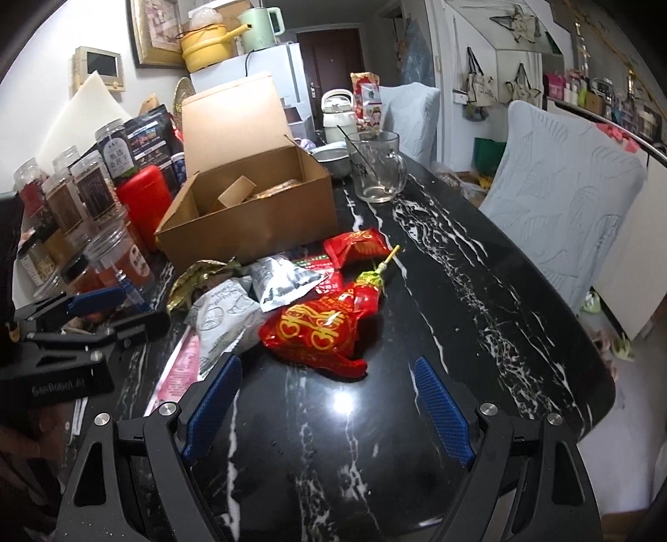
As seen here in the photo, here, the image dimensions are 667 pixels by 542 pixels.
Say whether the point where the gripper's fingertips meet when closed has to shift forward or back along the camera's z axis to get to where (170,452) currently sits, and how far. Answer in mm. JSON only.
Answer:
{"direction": "back", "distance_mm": 77}

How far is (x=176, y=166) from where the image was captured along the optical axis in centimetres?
43.4

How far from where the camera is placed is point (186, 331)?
0.254m

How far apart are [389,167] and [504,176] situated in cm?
46.8

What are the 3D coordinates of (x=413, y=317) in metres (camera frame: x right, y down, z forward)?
(0.081, 0.032, 0.234)

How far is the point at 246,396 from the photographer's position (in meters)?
0.197

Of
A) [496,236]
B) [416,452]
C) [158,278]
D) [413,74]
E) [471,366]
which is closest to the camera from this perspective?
[416,452]

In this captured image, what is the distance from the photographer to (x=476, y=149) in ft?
5.744

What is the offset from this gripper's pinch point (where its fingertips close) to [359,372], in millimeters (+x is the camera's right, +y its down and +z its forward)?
(24, 34, 65)

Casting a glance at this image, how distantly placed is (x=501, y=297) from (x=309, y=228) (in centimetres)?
24.9

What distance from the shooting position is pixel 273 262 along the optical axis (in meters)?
0.257

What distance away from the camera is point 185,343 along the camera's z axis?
238 mm

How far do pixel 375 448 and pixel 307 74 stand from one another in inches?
165.47

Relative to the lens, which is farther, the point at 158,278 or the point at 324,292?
the point at 158,278

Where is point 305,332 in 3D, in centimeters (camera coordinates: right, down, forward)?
(-1.8, 3.8, 19.8)

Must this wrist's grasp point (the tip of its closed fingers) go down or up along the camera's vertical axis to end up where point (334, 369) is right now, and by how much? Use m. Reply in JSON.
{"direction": "down", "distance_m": 0.032}

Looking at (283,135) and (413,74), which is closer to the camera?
(283,135)

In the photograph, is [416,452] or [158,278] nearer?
[416,452]

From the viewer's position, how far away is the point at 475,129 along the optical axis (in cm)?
164.9

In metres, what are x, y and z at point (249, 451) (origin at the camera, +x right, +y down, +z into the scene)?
(-0.062, 0.129, 0.161)

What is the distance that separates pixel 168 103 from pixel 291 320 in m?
1.148

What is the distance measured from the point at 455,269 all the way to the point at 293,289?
18.3 centimetres

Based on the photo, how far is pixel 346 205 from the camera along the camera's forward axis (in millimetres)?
415

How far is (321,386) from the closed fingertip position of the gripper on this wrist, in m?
0.083

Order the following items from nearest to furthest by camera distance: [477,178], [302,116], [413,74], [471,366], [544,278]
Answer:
[471,366]
[544,278]
[302,116]
[413,74]
[477,178]

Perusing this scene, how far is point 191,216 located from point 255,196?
133mm

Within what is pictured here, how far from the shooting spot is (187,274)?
24.1 centimetres
